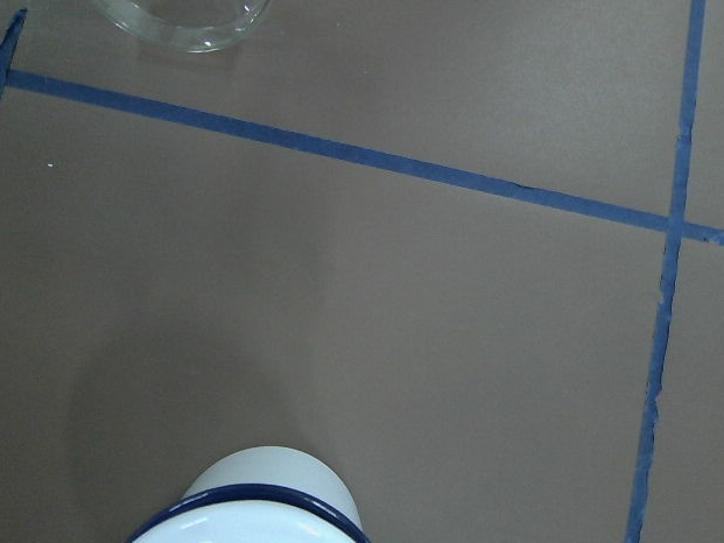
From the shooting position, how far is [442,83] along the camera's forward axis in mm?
318

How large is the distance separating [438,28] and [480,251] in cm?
13.5

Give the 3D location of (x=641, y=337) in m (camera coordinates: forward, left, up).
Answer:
(0.312, -0.161, -0.038)

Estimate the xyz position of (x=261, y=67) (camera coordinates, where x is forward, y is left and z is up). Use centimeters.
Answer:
(30.9, 5.7, 11.6)

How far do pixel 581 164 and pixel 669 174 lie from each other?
5.6 centimetres

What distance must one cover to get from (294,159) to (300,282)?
0.070 m

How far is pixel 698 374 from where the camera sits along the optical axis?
1.022 ft

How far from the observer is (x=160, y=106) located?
30.1cm

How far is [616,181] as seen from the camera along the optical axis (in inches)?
12.59

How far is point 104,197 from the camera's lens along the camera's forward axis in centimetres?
29.4

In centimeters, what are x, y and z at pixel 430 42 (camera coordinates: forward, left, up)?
(32.0, -4.1, 13.5)

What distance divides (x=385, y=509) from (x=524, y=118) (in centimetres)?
23.5

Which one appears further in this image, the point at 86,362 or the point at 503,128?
the point at 503,128

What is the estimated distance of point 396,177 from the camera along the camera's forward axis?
0.309 meters

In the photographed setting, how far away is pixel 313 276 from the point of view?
299 millimetres

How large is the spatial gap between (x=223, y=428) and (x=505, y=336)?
0.531 ft

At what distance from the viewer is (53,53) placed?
30.0 cm

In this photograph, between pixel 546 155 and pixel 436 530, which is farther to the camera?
pixel 546 155

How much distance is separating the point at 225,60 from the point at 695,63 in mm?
285

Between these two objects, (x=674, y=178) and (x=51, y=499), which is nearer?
(x=51, y=499)

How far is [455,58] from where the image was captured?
0.320 m
